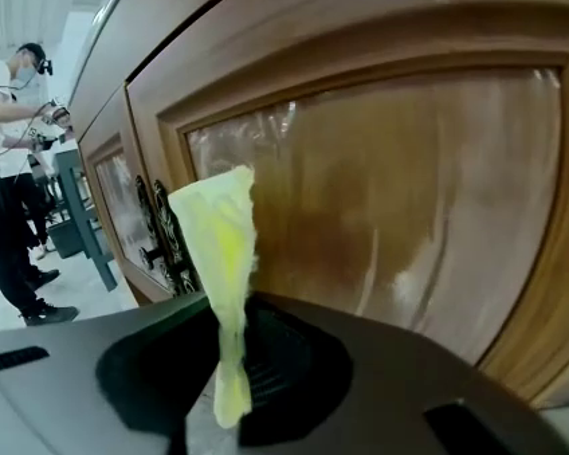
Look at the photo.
Along the camera's viewing axis, pixel (172, 152) is 10.7 cm out.
The estimated depth of pixel (258, 27) from the camera is 5.4 cm.
Measured from the camera, the farther of pixel (175, 22) and pixel (63, 289) is pixel (63, 289).
